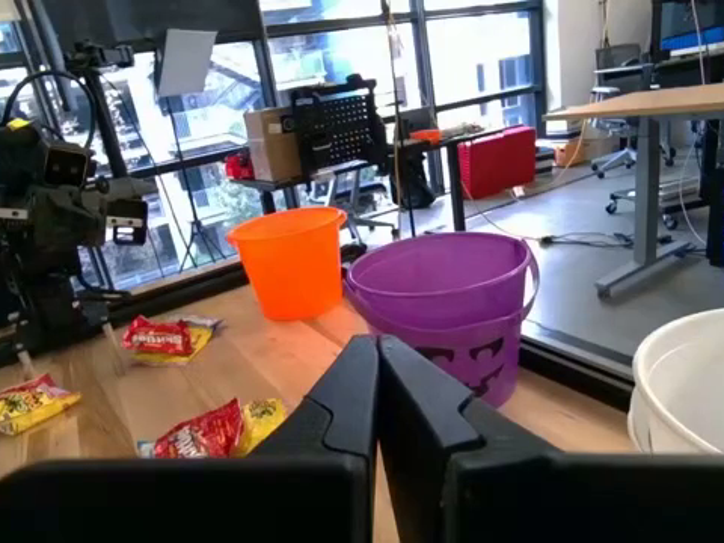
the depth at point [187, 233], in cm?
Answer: Its depth is about 373.4 cm.
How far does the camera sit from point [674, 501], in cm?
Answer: I'd estimate 3.6 cm.
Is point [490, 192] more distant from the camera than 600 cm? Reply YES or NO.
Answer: NO.
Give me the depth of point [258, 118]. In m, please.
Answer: Close to 2.384 m.
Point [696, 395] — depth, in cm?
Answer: Close to 25.4 cm.
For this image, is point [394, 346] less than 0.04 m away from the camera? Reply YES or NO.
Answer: NO.
